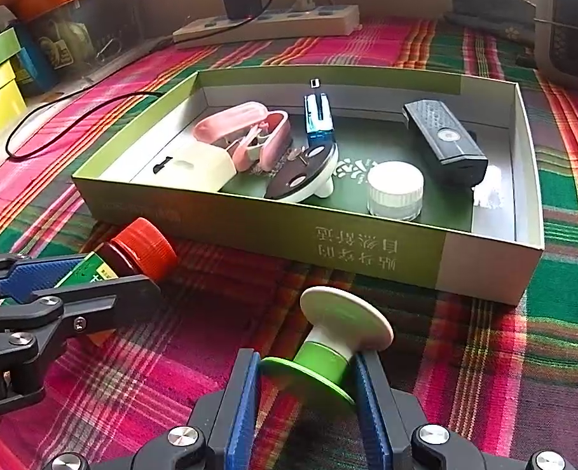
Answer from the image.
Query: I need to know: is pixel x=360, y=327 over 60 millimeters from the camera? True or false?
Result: true
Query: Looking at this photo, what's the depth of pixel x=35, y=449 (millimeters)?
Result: 125 millimeters
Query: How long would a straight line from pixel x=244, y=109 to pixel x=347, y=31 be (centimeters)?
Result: 26.7 centimeters
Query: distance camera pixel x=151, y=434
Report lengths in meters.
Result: 0.127 meters
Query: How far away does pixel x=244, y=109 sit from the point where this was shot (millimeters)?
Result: 238 millimeters
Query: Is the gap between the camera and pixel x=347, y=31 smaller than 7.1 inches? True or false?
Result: false
